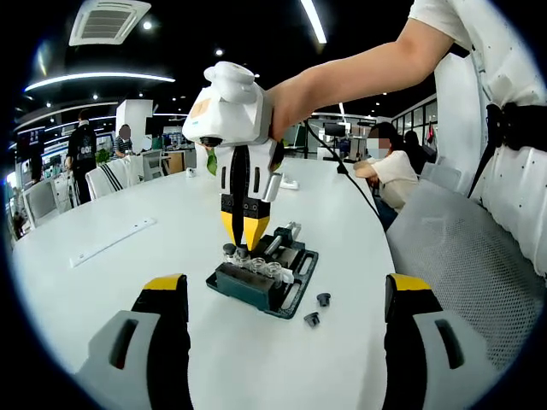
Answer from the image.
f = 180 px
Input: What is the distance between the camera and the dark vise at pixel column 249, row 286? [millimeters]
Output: About 194 millimeters
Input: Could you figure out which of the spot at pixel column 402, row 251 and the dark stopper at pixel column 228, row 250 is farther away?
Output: The spot at pixel column 402, row 251
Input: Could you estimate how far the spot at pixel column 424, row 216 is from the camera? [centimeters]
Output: About 28.1 centimeters
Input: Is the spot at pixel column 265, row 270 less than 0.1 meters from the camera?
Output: No
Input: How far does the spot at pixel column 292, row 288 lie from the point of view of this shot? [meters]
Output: About 0.241 meters
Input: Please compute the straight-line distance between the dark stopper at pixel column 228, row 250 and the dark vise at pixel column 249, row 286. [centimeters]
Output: About 5.7 centimeters
